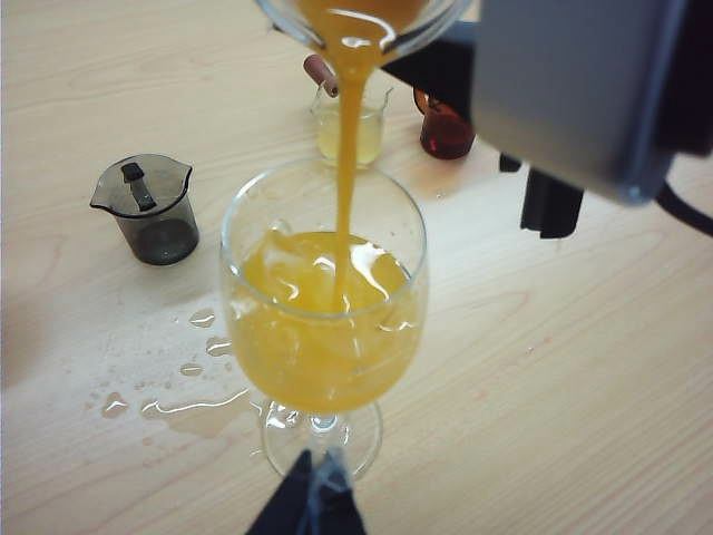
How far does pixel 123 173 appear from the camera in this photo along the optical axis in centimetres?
35.9

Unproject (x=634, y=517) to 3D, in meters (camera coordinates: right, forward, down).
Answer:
(0.163, 0.307, 0.151)

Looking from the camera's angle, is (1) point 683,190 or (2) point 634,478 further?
(1) point 683,190

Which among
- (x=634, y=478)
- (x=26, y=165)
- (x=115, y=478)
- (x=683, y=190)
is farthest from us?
(x=683, y=190)

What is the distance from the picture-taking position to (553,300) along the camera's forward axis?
392 millimetres

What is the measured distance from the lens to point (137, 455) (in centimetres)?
30.4

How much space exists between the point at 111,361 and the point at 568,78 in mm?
348

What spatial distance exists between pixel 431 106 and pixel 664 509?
339mm

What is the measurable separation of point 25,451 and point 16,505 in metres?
0.030

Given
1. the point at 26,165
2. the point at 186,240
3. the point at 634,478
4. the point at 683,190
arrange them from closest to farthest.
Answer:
the point at 634,478
the point at 186,240
the point at 26,165
the point at 683,190

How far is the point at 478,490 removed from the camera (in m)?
0.309

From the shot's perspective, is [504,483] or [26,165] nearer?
[504,483]

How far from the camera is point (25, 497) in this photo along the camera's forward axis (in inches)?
11.26

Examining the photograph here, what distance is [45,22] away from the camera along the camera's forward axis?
1.771ft

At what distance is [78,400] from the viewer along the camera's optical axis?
1.049ft

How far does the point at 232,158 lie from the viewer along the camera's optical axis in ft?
1.476

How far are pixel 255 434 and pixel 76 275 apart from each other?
0.180 metres

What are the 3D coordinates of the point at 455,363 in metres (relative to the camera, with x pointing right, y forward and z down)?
(0.062, 0.355, 0.067)

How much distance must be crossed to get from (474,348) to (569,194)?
227mm

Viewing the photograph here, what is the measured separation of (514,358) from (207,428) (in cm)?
21.2

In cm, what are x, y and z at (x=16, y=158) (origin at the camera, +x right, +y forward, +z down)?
(-29.6, 42.9, -9.3)

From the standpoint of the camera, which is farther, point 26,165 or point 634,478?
point 26,165

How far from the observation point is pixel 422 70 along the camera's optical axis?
0.143 meters
